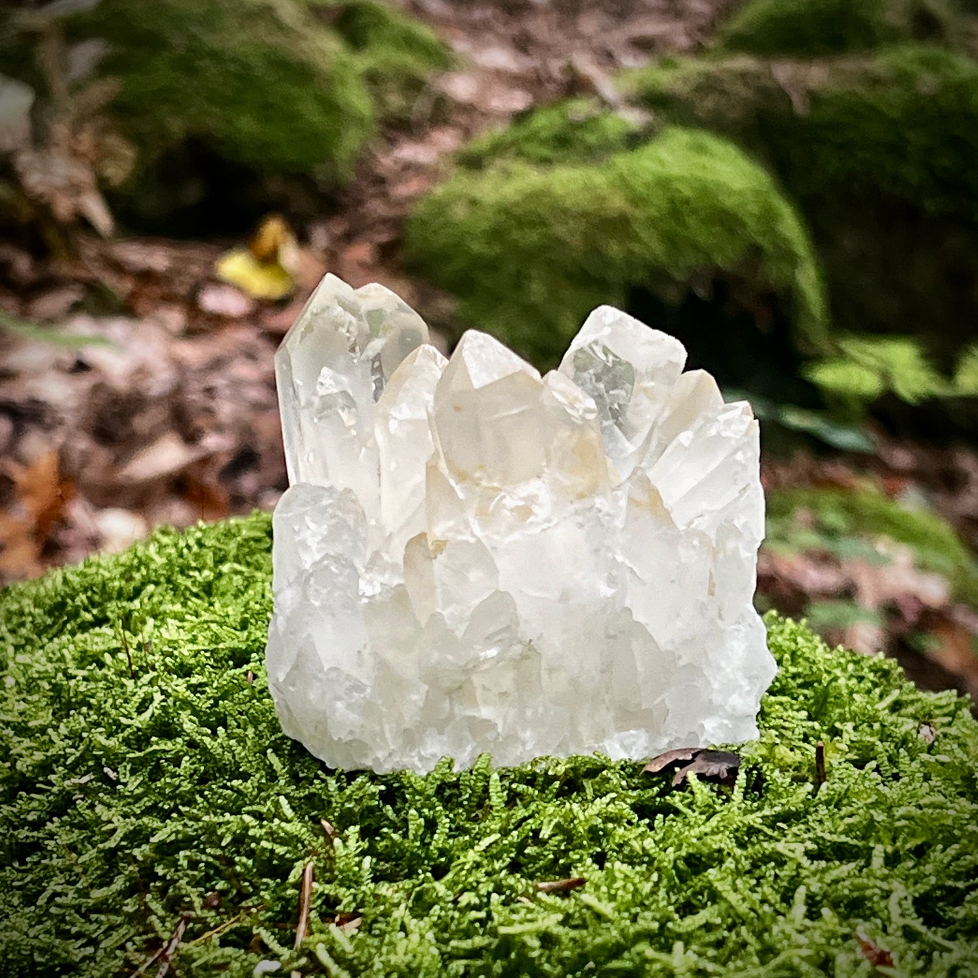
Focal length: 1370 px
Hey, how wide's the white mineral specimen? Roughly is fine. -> 0.07 m
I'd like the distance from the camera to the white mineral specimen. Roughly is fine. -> 0.20 m
